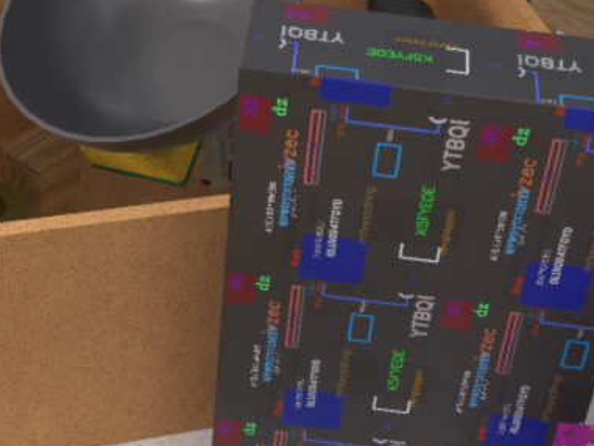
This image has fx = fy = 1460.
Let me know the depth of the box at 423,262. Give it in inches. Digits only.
26.6

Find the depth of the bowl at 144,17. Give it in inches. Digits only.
35.9

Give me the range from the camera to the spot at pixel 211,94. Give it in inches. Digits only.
34.2

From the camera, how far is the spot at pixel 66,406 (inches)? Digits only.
31.8

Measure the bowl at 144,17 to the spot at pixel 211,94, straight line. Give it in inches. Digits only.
3.2

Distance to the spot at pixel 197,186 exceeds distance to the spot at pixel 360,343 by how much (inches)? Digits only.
11.8

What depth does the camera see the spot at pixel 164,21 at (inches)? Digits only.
35.8

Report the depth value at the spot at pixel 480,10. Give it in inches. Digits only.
38.0

